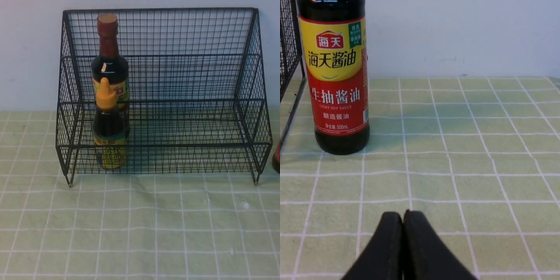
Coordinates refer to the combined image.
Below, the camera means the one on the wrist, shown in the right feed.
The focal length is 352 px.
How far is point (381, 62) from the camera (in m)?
0.571
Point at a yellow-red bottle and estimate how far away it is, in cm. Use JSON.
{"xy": [337, 77], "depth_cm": 33.3}
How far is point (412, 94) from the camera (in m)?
0.534
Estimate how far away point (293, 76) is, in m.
0.567
